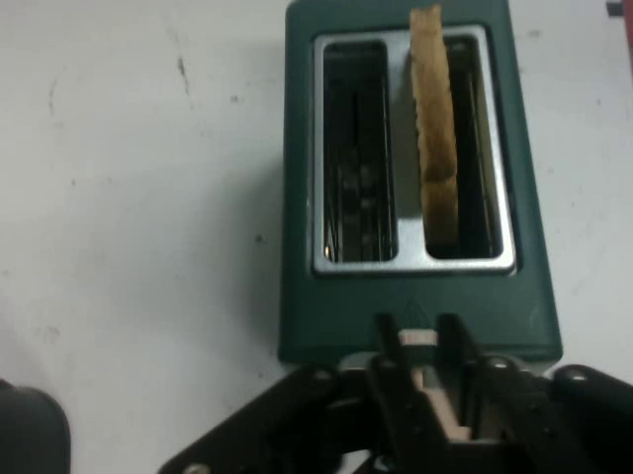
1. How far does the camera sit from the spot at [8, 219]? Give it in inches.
Maybe 19.5 inches.
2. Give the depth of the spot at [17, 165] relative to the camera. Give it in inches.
Roughly 20.3 inches from the viewpoint.
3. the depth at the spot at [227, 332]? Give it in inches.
Looks like 17.5 inches.
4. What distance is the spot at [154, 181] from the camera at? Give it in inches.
Looks like 19.6 inches.
